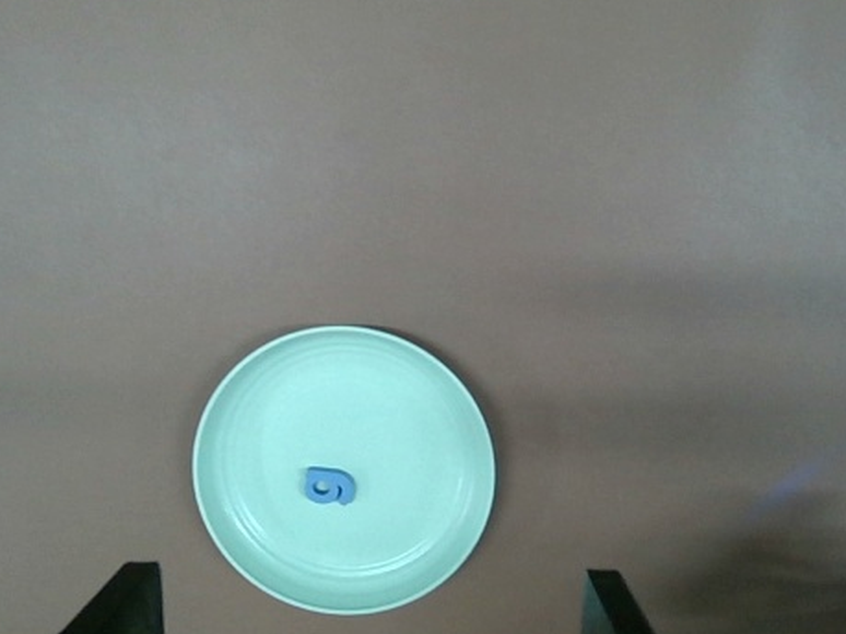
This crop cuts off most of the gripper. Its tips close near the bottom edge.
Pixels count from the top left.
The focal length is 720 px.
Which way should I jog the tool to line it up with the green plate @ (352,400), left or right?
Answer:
Left.
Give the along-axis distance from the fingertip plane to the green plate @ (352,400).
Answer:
Looks like 31.9 cm.
